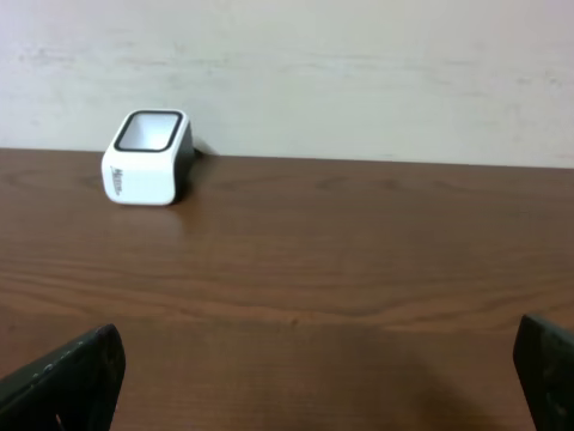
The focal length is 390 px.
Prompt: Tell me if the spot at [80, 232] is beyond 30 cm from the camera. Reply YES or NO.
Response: YES

